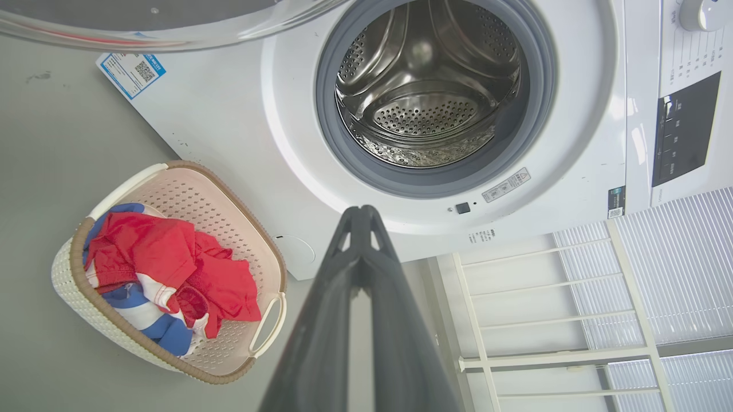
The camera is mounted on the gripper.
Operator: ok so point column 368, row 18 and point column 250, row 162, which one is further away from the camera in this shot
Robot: point column 250, row 162
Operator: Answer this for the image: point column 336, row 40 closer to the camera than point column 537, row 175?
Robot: Yes.
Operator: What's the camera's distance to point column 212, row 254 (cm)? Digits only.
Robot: 48.2
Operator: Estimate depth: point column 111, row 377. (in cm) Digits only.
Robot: 38.3
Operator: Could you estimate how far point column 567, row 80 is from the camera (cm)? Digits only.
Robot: 36.1
